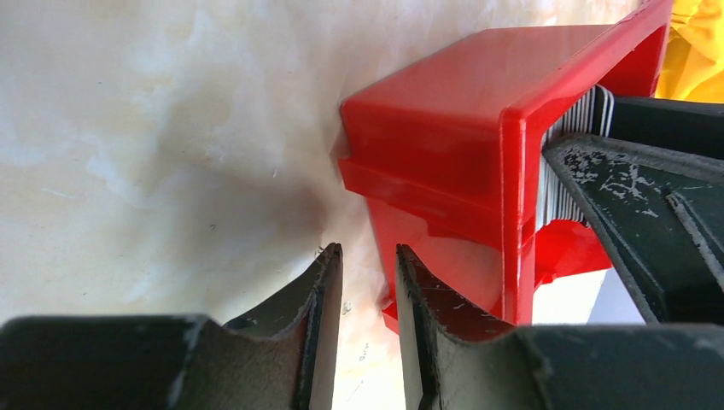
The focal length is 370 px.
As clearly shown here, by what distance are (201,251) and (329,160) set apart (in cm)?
5.8

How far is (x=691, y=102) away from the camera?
0.414ft

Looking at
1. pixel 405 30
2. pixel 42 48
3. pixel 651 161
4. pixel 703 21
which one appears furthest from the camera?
pixel 703 21

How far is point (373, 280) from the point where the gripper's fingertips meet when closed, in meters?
0.043

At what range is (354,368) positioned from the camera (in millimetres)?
198

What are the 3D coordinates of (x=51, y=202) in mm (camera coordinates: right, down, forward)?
(-79, -1, 90)

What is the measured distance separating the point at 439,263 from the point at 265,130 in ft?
0.263

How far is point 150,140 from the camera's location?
10.1cm

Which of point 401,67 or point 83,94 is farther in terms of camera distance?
point 401,67

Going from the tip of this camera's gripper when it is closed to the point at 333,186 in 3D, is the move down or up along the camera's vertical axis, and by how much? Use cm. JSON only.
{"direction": "up", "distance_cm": 2.7}

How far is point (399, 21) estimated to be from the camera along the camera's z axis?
0.497 feet

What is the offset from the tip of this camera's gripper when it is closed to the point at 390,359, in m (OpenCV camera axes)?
(0.014, 0.073, 0.072)

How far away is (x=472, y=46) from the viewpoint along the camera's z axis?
0.162m

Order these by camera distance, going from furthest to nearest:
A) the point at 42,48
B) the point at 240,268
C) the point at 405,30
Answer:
the point at 405,30, the point at 240,268, the point at 42,48

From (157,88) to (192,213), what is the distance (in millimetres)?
38

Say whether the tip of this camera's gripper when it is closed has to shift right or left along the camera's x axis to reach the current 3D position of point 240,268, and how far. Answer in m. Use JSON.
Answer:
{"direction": "left", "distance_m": 0.046}

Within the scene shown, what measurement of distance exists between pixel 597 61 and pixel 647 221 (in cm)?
5.3

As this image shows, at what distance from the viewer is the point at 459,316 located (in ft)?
0.259

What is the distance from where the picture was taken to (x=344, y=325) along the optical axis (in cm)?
18.2

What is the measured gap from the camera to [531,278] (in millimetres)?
113

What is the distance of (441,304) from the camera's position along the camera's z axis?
0.087m

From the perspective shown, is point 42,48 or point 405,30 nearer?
point 42,48

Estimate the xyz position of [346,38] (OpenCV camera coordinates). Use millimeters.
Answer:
(-8, -62, 136)

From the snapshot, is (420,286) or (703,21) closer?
(420,286)

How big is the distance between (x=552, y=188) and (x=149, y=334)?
0.128 metres

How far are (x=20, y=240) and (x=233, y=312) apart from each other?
0.218 feet

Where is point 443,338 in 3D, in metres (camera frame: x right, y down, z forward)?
(0.013, 0.023, 0.062)
